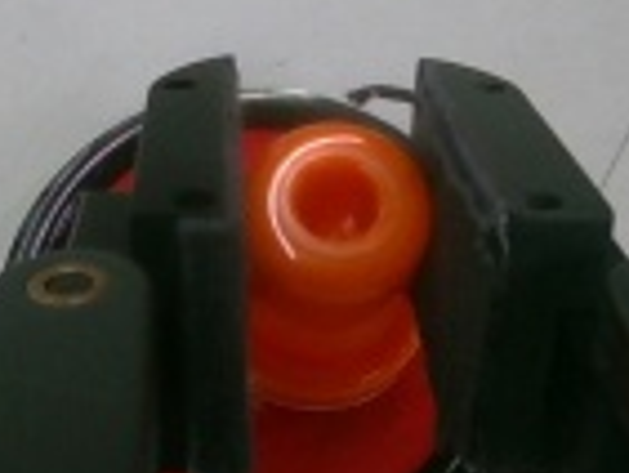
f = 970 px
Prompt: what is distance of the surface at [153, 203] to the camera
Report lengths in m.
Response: 0.081 metres.

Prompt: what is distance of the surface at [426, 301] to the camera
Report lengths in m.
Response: 0.100 metres.

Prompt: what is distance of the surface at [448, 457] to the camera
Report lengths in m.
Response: 0.121 metres.

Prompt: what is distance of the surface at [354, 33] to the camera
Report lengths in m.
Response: 0.157 metres.

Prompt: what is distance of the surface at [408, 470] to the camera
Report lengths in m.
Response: 0.120 metres.

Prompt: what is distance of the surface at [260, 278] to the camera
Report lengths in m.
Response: 0.100 metres.

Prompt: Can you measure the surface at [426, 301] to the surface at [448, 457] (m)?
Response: 0.030 metres.

